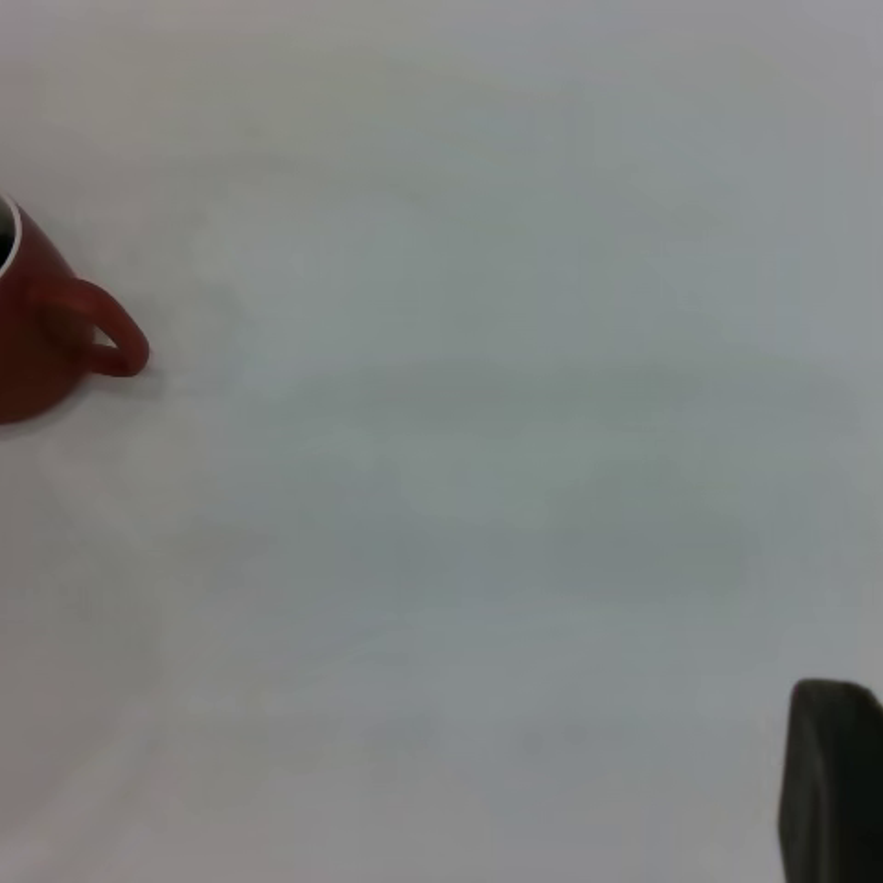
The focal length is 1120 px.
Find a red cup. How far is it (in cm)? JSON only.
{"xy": [2, 354], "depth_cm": 49.4}
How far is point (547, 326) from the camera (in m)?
0.564
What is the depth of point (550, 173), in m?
0.612
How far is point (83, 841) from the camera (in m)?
0.445
